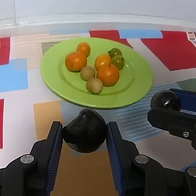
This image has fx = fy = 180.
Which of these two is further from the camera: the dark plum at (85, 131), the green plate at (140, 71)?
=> green plate
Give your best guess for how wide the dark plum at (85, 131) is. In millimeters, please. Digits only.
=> 30
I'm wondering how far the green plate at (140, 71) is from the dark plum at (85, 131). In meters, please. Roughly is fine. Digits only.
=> 0.27
